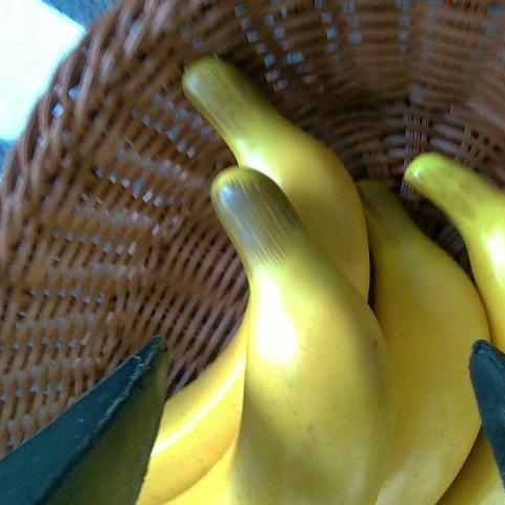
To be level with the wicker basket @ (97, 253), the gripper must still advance 6.0 cm.
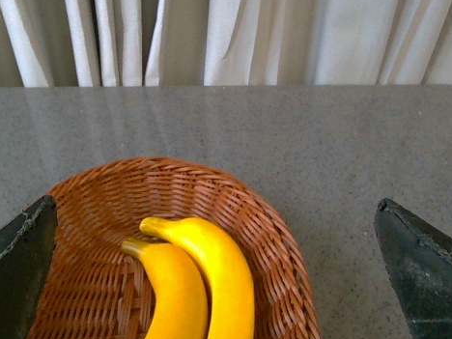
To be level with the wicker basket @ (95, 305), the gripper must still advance 12.0 cm.
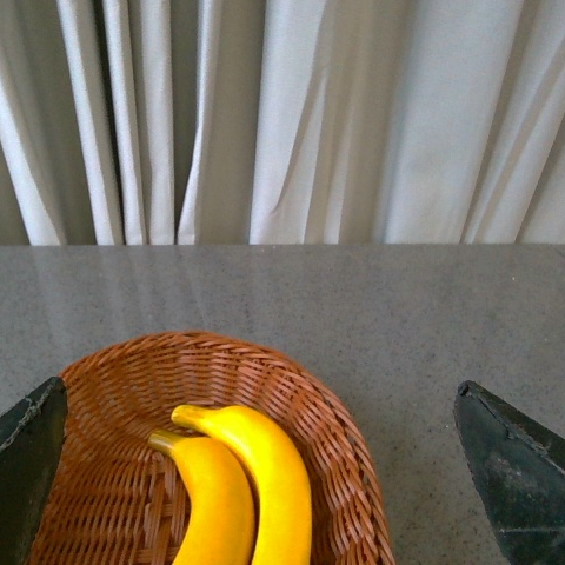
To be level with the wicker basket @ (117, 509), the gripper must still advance 12.1 cm.
